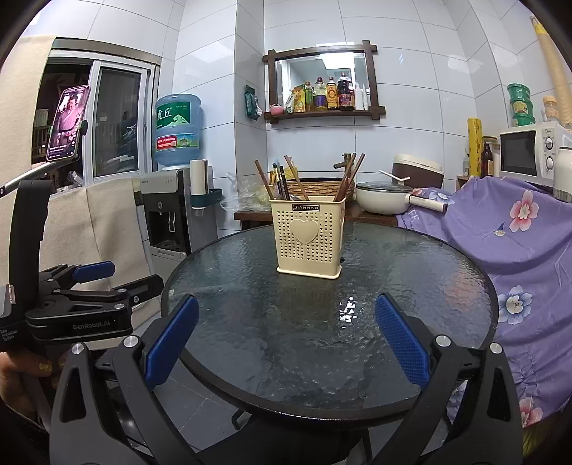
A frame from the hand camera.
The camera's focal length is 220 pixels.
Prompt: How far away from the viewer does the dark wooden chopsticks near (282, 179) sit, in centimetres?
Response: ~48.0 cm

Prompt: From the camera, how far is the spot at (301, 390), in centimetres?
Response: ~19.3 cm

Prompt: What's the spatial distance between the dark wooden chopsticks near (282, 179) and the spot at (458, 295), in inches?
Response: ~17.6 in

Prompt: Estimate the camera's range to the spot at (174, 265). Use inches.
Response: ~42.1 in

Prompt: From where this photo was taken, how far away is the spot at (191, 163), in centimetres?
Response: ~93.5 cm

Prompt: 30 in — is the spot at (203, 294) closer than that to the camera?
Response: Yes

